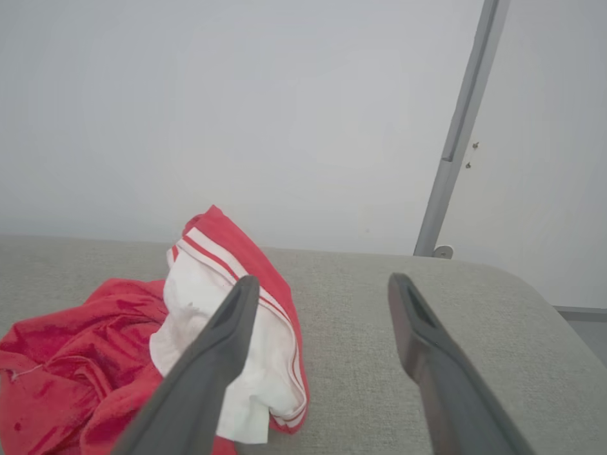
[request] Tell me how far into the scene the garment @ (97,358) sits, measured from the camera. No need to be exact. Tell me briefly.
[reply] I'd say 24 centimetres.
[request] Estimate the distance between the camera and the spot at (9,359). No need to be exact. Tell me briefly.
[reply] Depth: 23 centimetres.
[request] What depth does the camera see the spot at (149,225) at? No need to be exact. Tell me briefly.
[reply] I'd estimate 61 centimetres.
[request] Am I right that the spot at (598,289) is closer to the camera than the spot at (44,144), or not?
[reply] No
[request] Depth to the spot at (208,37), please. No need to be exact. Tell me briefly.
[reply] 46 centimetres or so.
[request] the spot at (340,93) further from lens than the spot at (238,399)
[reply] Yes
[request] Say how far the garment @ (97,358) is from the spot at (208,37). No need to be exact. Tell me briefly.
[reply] Roughly 43 centimetres.
